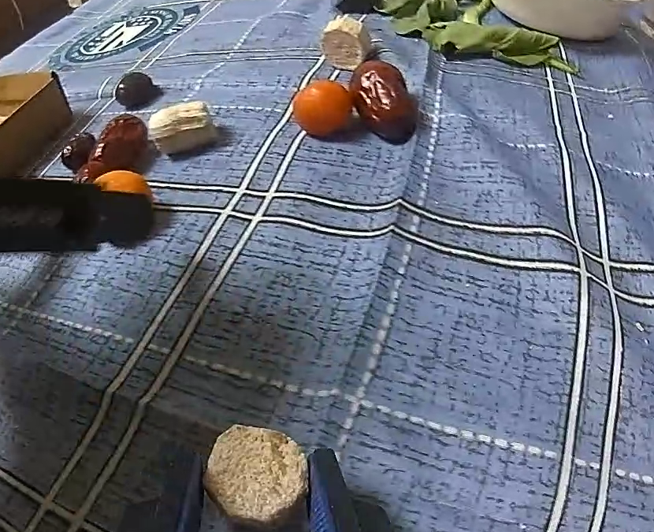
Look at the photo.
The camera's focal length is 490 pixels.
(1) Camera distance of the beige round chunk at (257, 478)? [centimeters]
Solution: 10.7 cm
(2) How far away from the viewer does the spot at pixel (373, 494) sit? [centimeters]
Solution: 12.7 cm
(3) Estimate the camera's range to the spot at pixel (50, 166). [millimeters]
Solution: 262 mm
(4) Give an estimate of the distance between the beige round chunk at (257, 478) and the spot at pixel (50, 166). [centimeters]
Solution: 24.7 cm
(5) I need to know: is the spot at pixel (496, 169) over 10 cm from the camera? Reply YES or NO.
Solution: YES
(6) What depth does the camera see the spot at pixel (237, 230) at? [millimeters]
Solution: 203 mm
